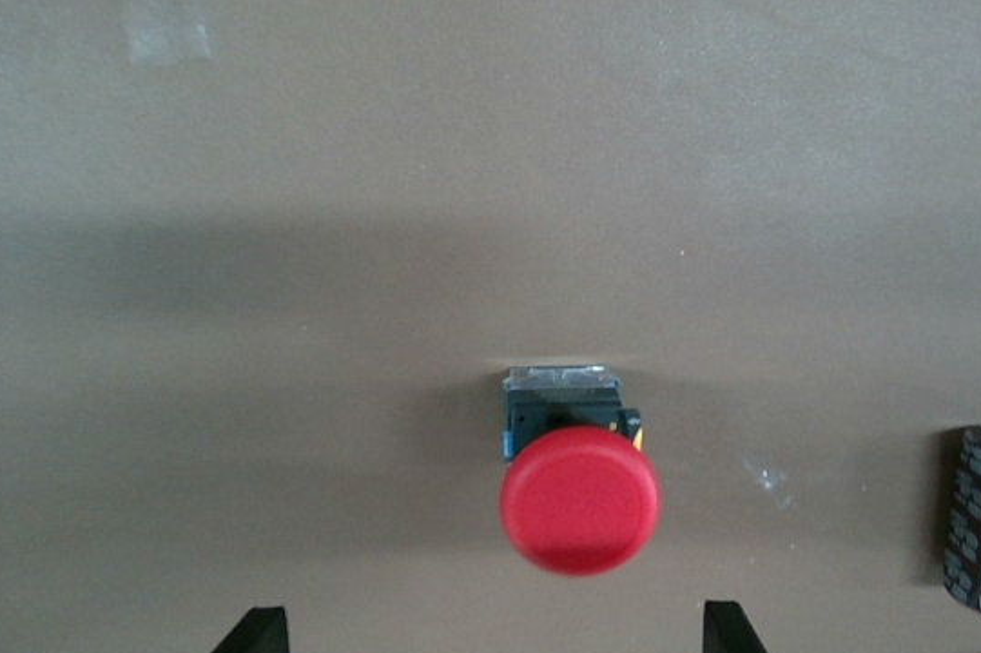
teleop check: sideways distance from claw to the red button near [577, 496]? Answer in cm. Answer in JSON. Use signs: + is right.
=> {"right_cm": 1.8}
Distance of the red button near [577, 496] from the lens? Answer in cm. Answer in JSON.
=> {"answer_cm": 16.8}
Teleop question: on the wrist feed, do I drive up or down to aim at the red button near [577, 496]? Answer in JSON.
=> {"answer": "up"}
